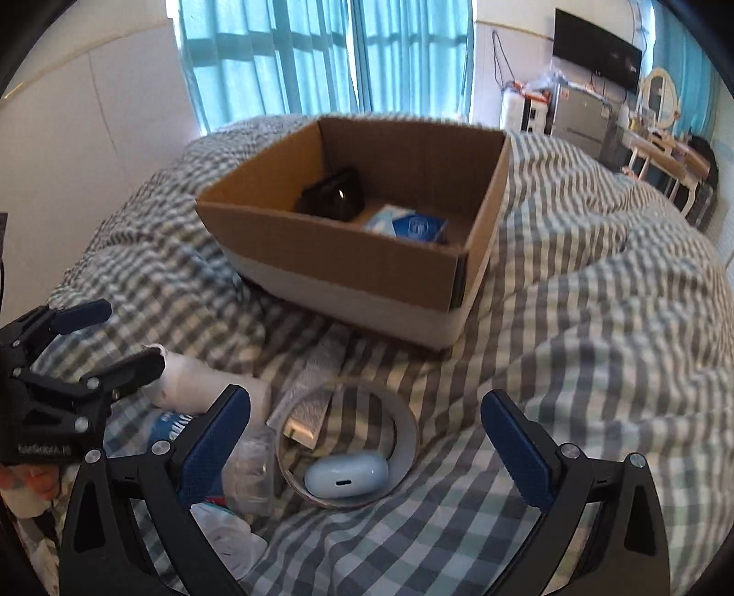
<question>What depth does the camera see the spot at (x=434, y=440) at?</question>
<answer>0.159 m</answer>
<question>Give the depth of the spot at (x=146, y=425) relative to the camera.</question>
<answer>0.125 m</answer>
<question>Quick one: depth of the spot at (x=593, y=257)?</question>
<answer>0.223 m</answer>
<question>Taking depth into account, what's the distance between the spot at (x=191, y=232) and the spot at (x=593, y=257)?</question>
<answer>0.443 m</answer>
